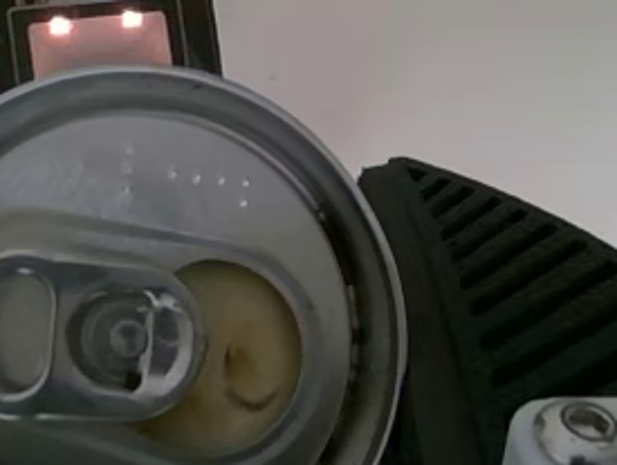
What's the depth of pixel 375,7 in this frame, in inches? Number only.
10.1
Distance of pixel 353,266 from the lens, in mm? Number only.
97
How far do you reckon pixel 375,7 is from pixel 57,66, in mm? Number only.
95
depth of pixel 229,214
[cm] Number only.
9.5
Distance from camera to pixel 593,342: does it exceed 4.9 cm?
Yep.
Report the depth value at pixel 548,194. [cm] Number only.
27.2
